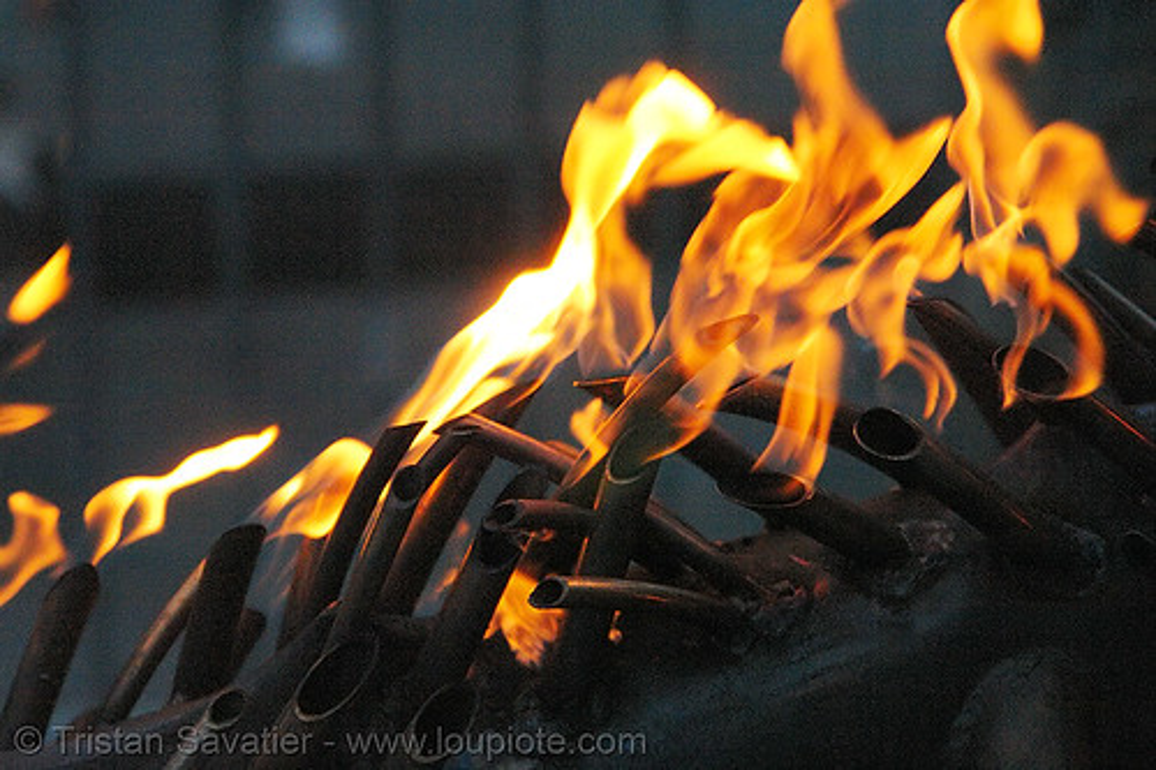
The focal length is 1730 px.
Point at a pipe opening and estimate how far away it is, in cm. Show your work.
Location: (766, 491)
Edges: (720, 489), (812, 491)
Span in pixels = √((812 − 720)² + (491 − 489)²) = 92 px
True span ≈ 3.3 cm
Depth = focal length × true span ÷ span in pixels = 1730 × 3.3 ÷ 92 = 62.1 cm
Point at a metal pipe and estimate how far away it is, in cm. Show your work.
Location: (606, 558)
Edges: (558, 708), (648, 421)
Span in pixels = √((648 − 558)² + (708 − 421)²) = 301 px
True span ≈ 10.5 cm
Depth = focal length × true span ÷ span in pixels = 1730 × 10.5 ÷ 301 = 60.3 cm
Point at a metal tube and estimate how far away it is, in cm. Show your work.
Location: (967, 493)
Edges: (858, 421), (1090, 572)
Span in pixels = √((1090 − 858)² + (572 − 421)²) = 277 px
True span ≈ 9.5 cm
Depth = focal length × true span ÷ span in pixels = 1730 × 9.5 ÷ 277 = 59.3 cm
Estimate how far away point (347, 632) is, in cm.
61.7
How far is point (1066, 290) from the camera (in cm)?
65.8
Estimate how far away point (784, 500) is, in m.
0.61
